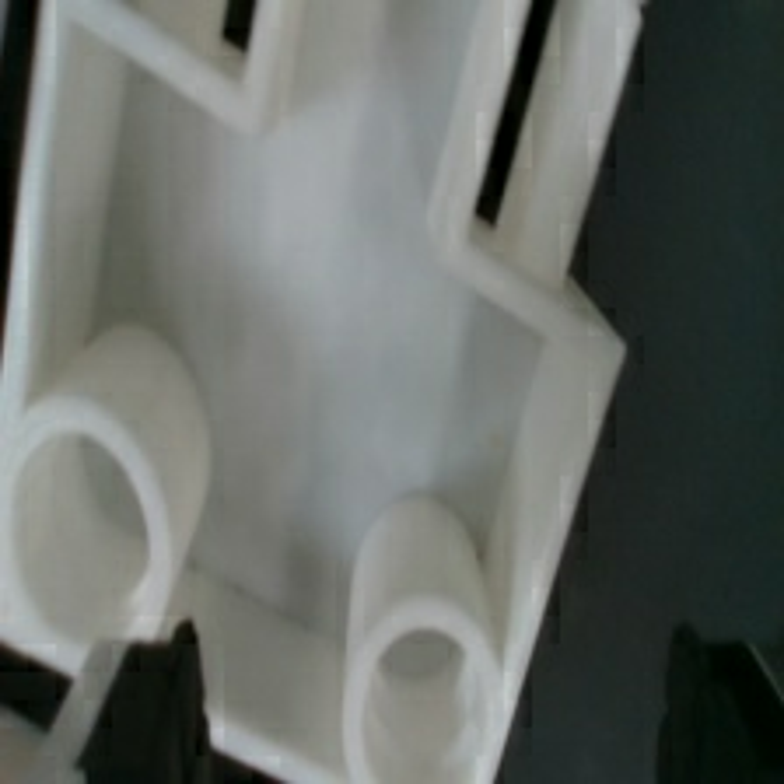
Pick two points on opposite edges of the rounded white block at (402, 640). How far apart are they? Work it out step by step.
True size ≈ 2.8 cm
Edges: (351, 640), (491, 640)
Size in pixels = 491 - 351 = 140 px
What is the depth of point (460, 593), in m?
0.111
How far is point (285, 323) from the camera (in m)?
0.124
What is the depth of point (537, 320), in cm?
9.7
